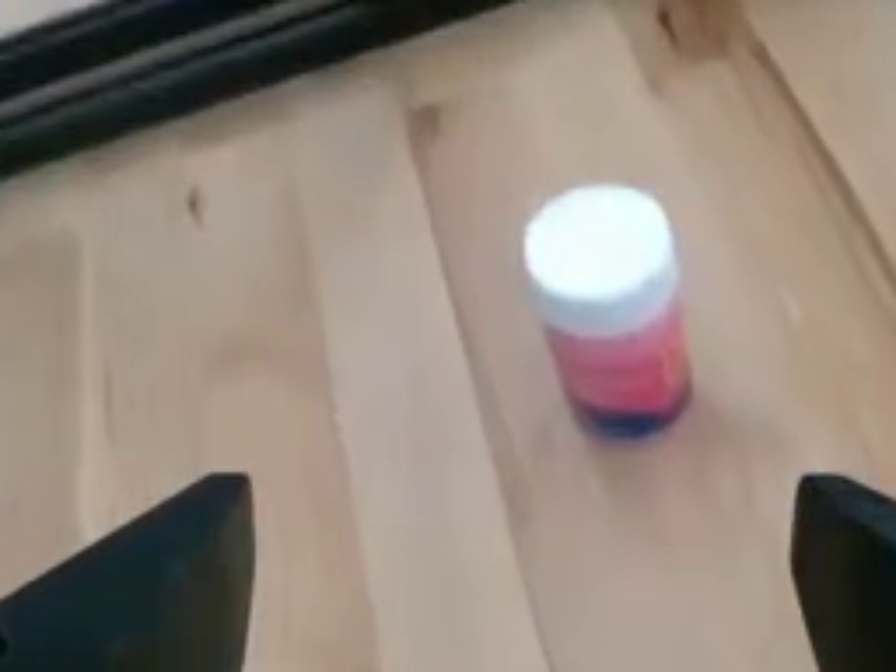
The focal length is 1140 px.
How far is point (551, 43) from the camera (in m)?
0.456
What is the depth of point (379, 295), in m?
0.402
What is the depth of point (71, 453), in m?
0.398
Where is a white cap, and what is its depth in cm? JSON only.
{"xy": [596, 239], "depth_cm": 29.3}
